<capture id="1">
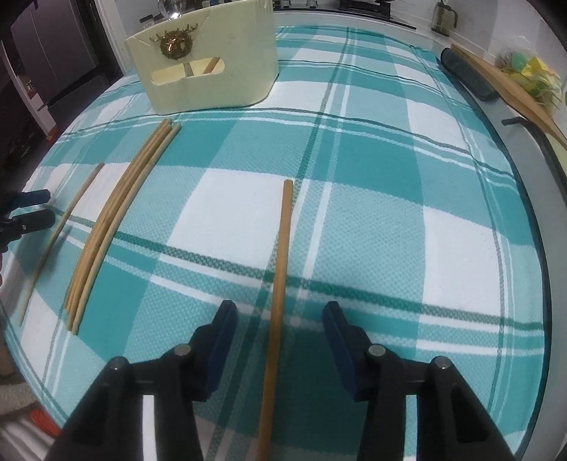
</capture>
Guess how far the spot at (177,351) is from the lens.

Around 2.8 in.

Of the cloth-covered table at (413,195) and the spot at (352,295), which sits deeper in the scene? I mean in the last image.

The cloth-covered table at (413,195).

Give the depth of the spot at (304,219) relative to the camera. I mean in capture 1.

Around 6.0 in.

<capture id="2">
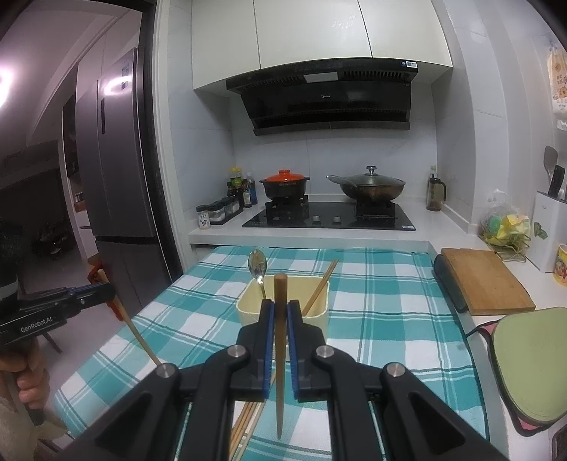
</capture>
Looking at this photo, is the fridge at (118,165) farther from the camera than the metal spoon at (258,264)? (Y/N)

Y.

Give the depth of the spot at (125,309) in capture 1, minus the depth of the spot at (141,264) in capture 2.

-40.3 in.

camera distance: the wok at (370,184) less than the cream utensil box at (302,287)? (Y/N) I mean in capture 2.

N.

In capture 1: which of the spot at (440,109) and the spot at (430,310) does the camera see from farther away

The spot at (440,109).

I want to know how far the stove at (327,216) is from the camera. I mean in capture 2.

Around 41.5 in.

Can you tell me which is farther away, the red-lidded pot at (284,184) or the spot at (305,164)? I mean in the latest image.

The spot at (305,164).

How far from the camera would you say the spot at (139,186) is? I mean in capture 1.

Around 7.1 in.

